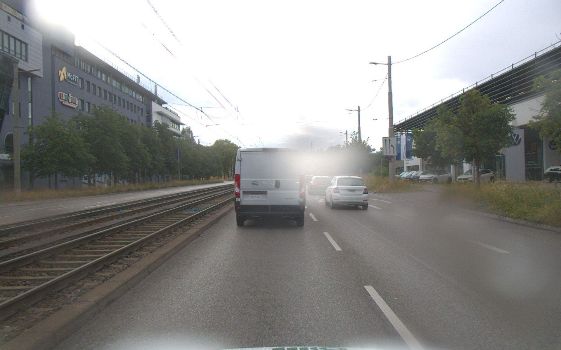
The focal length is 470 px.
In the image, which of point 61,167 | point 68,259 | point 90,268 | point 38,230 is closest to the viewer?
point 90,268

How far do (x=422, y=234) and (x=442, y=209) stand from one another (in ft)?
30.8

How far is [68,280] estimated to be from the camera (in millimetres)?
6570

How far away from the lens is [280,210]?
1258 cm

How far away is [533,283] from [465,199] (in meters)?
15.3

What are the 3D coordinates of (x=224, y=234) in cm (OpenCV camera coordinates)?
(-156, 152, 1211)

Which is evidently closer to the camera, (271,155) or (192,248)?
(192,248)

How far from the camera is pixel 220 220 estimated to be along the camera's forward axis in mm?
15277

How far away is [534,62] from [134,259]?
53752mm

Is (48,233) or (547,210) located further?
(547,210)

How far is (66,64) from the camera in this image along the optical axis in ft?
244

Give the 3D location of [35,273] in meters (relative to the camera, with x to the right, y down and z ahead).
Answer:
(-4.07, 1.57, 7.71)

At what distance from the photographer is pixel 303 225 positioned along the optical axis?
13.1 metres

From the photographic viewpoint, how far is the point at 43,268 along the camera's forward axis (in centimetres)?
809

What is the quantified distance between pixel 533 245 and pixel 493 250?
157 cm

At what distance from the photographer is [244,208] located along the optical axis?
12.5 metres

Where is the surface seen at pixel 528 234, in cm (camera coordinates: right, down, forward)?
(639, 157, 1238)

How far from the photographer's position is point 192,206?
2278cm

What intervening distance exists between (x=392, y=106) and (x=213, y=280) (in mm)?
36592

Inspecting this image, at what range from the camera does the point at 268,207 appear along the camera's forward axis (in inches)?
495

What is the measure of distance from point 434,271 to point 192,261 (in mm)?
4048

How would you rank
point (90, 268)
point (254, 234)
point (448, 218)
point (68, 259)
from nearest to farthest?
point (90, 268) → point (68, 259) → point (254, 234) → point (448, 218)

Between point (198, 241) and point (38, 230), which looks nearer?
point (198, 241)
